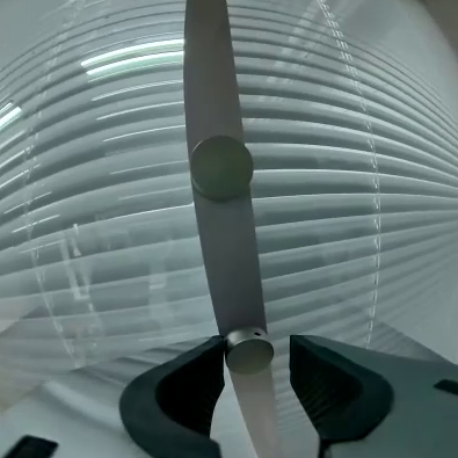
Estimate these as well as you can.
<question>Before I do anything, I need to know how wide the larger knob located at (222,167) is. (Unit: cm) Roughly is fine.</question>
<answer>Best guess: 3 cm.</answer>
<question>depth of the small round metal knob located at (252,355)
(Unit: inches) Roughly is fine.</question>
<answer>That's 4 in.</answer>
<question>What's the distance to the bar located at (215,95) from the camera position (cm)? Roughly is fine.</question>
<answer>Close to 10 cm.</answer>
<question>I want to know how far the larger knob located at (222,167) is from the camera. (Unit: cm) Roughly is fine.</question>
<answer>7 cm from the camera.</answer>
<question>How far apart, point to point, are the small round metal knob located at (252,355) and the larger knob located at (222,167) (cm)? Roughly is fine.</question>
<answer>I get 10 cm.</answer>
